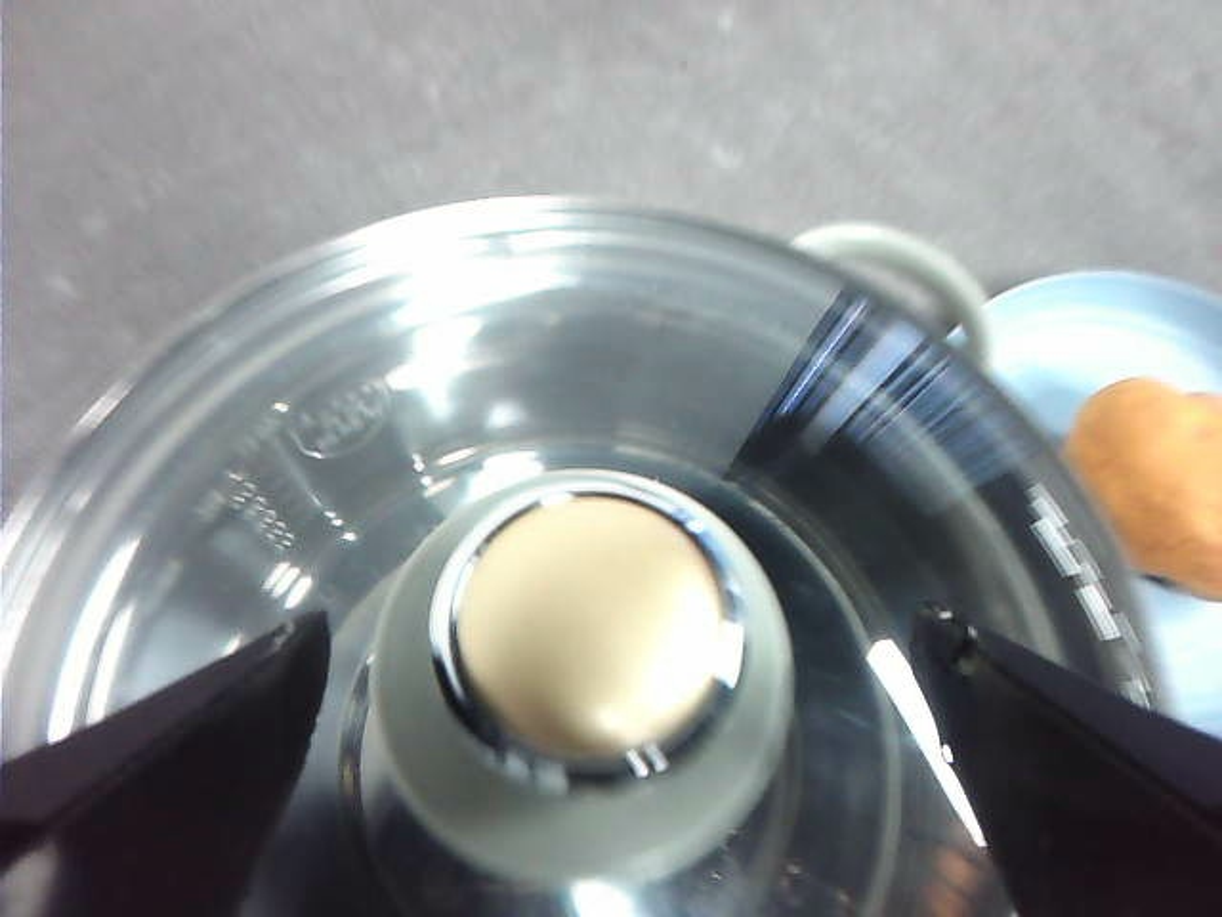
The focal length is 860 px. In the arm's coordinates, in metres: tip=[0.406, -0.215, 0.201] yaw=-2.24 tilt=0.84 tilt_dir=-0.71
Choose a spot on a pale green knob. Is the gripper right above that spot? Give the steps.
Pale green knob: at (594, 631)
Going straight down, the gripper lands at: (624, 634)
Gap right in the picture ≈ -0.005 m
Gap up in the picture ≈ -0.002 m
Picture right, in the arm's axes = (cos(yaw), sin(yaw)) = (cos(-2.24), sin(-2.24)) = (-0.620, -0.784)
Picture up, in the arm's axes = (-sin(yaw), cos(yaw)) = (0.784, -0.620)
Move = gap right * picture right + gap up * picture up = -0.005 * (-0.620, -0.784) + (-0.002) * (0.784, -0.620) = (0.002, 0.005) m
Goal = tip + move = (0.406, -0.215) + (0.002, 0.005) = (0.408, -0.210) m
Length of the move = sqrt(0.002^2 + 0.005^2) = 0.005 m
Lined up (within 0.02 m)? 0.005 < 0.02, so yes
